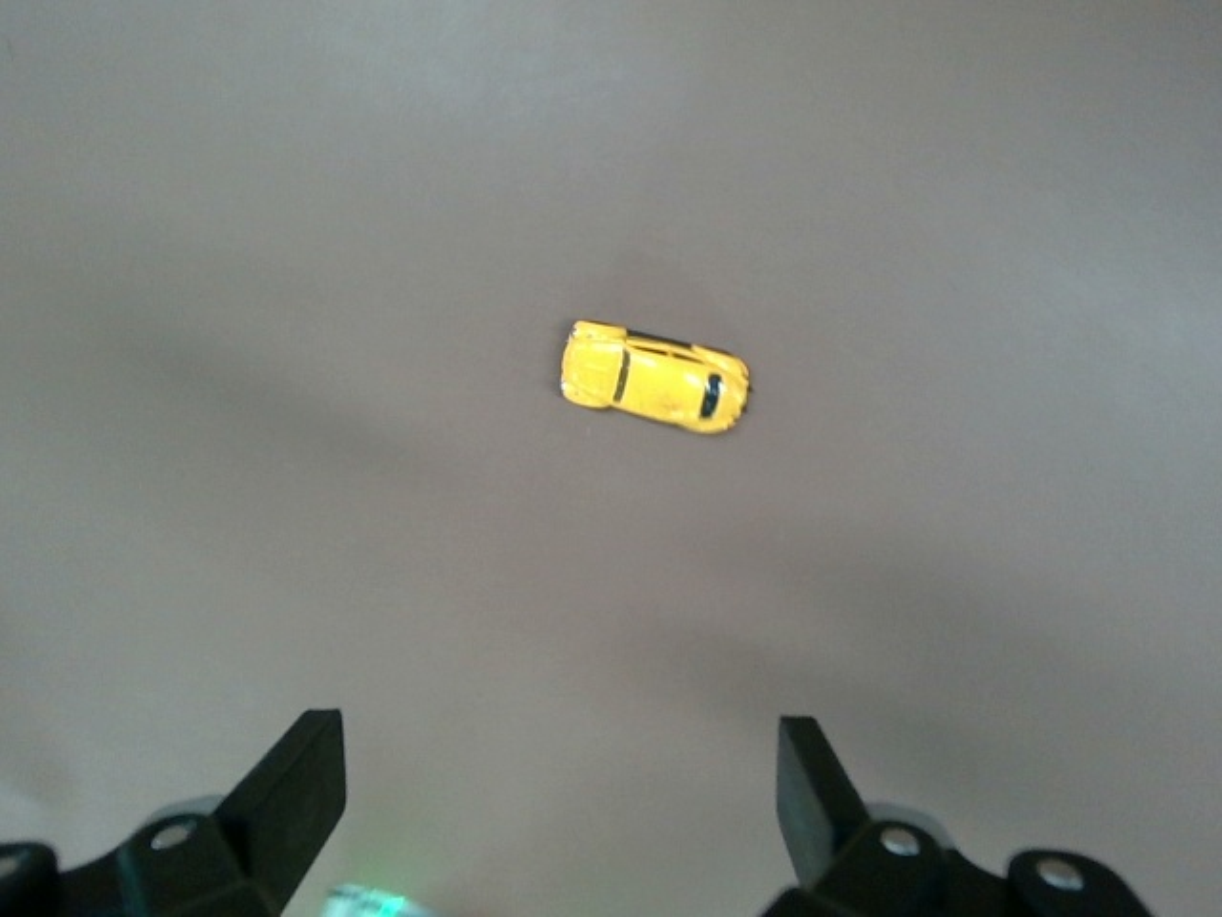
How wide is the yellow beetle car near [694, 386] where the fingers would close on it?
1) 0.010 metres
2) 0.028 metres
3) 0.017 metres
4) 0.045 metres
4) 0.045 metres
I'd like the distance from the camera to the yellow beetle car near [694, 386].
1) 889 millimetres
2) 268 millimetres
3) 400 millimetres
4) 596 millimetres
3) 400 millimetres
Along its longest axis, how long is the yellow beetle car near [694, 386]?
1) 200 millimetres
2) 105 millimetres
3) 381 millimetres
2) 105 millimetres
